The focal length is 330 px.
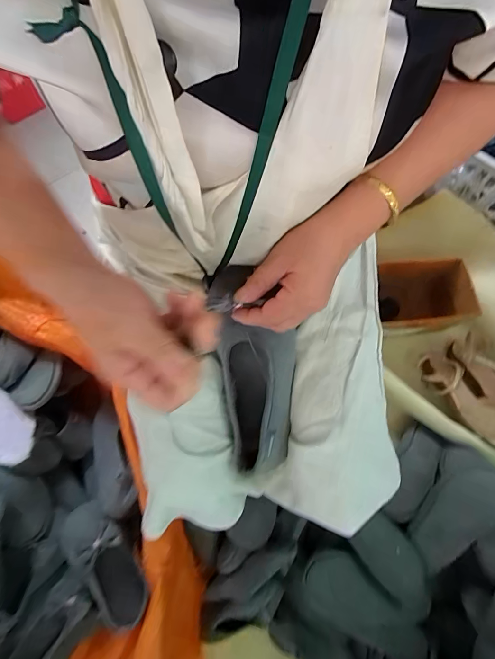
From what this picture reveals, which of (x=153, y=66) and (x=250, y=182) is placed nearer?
(x=153, y=66)

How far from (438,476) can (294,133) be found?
2.403 ft

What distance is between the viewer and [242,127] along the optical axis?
201mm

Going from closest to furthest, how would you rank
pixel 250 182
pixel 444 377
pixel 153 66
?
pixel 153 66 → pixel 250 182 → pixel 444 377

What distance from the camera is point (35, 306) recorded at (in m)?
0.66

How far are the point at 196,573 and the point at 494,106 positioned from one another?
78.0 cm

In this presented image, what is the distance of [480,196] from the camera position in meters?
0.74

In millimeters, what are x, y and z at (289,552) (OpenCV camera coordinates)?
(74, 390, 577)

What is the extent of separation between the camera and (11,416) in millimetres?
569

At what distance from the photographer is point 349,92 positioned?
7.01 inches

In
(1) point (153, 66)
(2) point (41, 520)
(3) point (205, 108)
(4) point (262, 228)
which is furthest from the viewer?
(2) point (41, 520)

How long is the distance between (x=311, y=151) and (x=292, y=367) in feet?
0.78

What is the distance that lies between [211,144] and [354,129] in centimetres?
8.8

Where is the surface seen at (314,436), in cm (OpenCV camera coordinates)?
(7.4, 11.8, 36.4)

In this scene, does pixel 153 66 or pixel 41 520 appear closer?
pixel 153 66

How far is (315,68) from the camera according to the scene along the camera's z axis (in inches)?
6.62

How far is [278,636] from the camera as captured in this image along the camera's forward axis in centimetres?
64.4

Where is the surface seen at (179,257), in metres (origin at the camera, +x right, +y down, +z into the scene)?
(-0.069, -0.073, 0.335)

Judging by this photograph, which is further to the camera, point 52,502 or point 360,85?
point 52,502

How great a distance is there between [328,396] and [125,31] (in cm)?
33.6

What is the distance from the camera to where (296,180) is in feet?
0.76

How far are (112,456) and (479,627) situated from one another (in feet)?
2.36

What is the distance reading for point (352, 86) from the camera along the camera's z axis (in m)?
0.18
